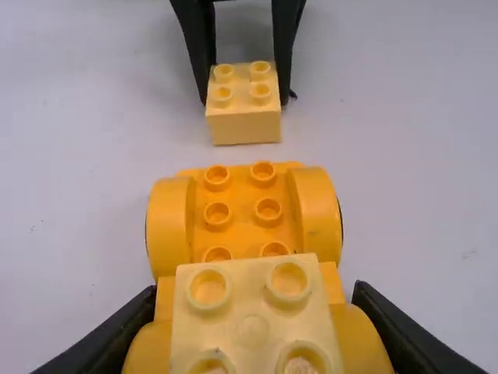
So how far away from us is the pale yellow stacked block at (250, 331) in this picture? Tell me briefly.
The z-distance from the camera to the pale yellow stacked block at (250, 331) is 6.0cm.
